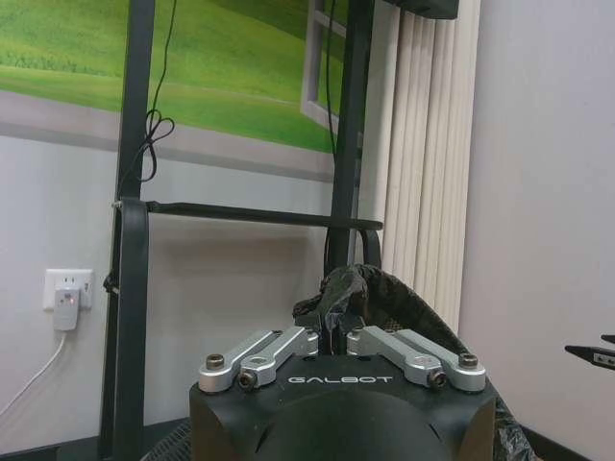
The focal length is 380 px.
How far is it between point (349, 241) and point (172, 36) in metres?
0.647

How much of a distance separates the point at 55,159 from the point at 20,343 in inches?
14.80

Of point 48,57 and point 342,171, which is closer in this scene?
point 48,57

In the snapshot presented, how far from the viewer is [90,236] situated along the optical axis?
0.805 metres

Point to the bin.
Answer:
(380,300)

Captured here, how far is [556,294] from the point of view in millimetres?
999

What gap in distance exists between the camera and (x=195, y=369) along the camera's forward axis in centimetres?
93.7

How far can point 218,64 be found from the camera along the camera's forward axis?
0.918m

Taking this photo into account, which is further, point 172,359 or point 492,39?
point 492,39

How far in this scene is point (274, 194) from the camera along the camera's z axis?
1020 millimetres

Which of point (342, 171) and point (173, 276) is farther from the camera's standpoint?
point (342, 171)

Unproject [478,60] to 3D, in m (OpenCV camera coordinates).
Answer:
(0.543, -0.568, 1.208)

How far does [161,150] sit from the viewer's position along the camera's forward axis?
868mm

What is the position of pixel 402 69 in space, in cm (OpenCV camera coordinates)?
(25.6, -46.0, 103.8)

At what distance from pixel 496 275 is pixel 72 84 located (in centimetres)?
119.6

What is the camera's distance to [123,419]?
571mm

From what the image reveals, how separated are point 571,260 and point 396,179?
496mm

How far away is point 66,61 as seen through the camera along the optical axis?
2.498 feet
